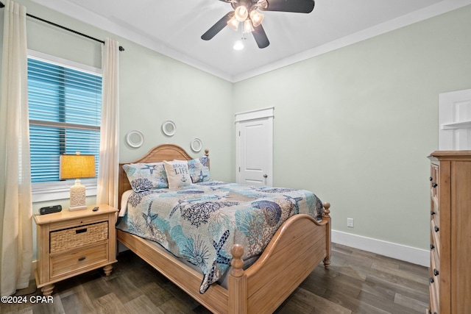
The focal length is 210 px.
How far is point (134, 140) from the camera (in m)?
2.988
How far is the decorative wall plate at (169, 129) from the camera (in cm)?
340.0
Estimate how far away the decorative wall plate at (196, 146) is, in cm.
382.0
